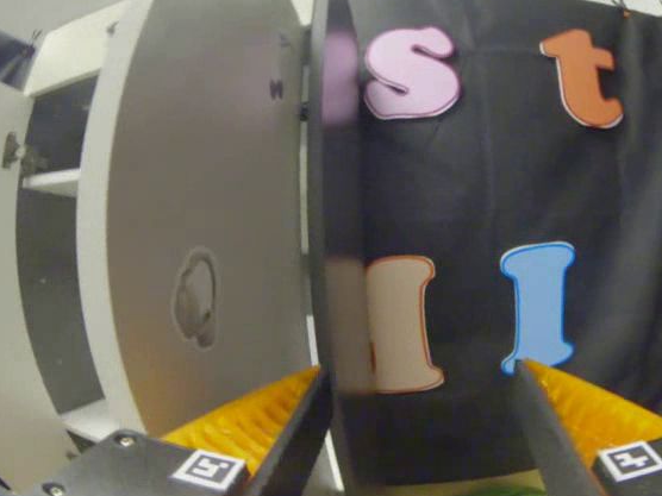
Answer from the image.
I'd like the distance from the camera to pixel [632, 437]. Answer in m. The depth is 0.069 m.
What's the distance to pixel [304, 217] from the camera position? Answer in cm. 34.7 cm, roughly.
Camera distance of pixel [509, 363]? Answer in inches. About 26.8 in from the camera.
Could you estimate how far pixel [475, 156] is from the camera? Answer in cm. The depth is 64.6 cm.
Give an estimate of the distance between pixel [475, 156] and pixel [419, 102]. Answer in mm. That's roughly 158 mm.
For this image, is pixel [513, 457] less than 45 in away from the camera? yes
